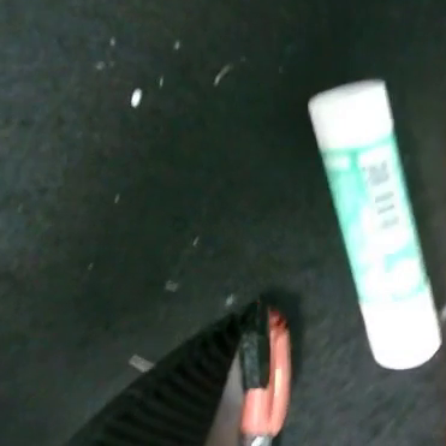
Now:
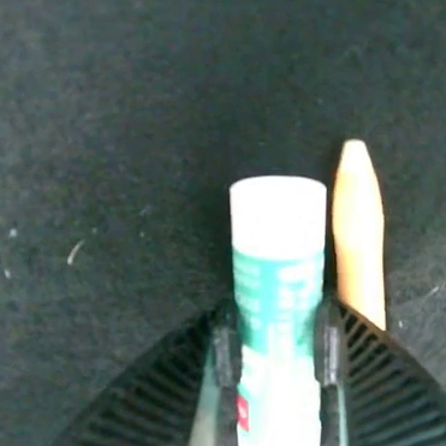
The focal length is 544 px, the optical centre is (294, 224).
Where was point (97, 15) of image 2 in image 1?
out of view
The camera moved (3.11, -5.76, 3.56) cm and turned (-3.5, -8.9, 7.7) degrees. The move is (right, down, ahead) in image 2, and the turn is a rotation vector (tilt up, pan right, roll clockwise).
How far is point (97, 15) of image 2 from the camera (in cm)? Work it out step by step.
In image 1: out of view, so can't triangulate
Estimated depth ≈ 11.7 cm
